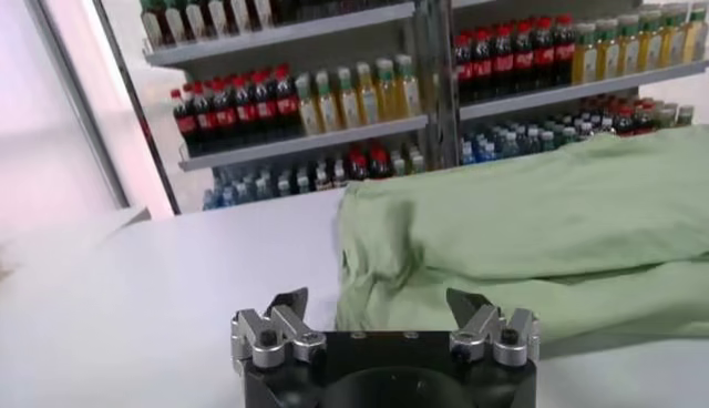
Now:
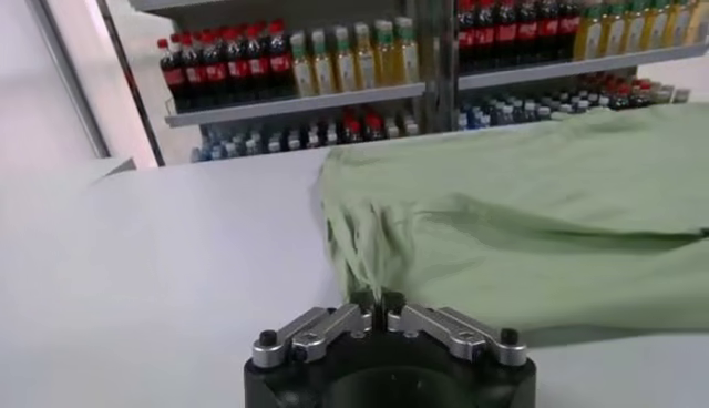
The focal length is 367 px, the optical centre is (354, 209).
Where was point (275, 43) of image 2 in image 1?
[281, 87]
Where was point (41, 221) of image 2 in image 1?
[61, 275]
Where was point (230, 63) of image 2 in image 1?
[239, 108]
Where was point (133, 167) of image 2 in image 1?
[149, 218]
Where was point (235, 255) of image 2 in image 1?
[243, 305]
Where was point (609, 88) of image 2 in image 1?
[612, 109]
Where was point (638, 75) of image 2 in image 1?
[640, 95]
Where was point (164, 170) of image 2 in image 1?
[180, 218]
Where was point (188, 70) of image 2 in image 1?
[200, 116]
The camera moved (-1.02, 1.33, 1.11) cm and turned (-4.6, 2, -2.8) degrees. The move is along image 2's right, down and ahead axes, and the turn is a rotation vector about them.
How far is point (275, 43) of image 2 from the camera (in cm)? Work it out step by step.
Match in image 1: (281, 87)
Lens distortion: small
Corrected for the turn = (281, 87) rotated by (4.6, -2, 2.8) degrees = (272, 48)
Disparity in y = 48 - 43 = 5 px, too small to triangulate
Estimated depth: about 117.4 cm
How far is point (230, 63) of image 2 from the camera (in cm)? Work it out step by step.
Match in image 1: (239, 108)
Lens distortion: small
Corrected for the turn = (239, 108) rotated by (4.6, -2, 2.8) degrees = (228, 68)
Disparity in y = 68 - 63 = 5 px, too small to triangulate
Estimated depth: about 118.5 cm
